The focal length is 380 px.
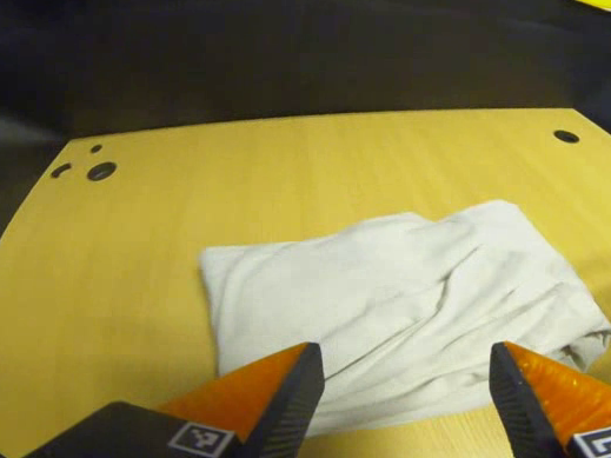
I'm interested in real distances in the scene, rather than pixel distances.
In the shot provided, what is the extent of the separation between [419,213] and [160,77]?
42.4 centimetres

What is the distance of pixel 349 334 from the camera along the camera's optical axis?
0.286 metres

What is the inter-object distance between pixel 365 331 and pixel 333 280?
69 mm

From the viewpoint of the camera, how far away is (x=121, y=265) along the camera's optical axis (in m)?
0.400

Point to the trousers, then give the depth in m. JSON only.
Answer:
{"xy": [402, 311], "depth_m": 0.308}

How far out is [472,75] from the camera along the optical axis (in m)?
0.522

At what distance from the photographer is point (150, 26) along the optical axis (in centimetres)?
39.7

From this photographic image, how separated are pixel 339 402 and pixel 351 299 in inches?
4.16

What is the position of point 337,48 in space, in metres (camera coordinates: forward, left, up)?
(0.463, -0.031, 0.278)

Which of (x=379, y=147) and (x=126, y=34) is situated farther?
(x=379, y=147)

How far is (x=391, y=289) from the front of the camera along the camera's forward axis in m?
0.332

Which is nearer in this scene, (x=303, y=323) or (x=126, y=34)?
(x=303, y=323)

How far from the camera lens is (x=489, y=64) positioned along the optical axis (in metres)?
0.500

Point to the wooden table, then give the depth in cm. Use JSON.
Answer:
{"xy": [106, 283], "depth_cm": 37.7}

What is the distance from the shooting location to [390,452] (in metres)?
0.231

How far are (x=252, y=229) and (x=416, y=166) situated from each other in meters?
0.251

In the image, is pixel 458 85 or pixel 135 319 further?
pixel 458 85

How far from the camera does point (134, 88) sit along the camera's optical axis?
497 mm

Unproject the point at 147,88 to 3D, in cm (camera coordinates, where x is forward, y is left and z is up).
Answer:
(50.0, 25.2, 22.1)
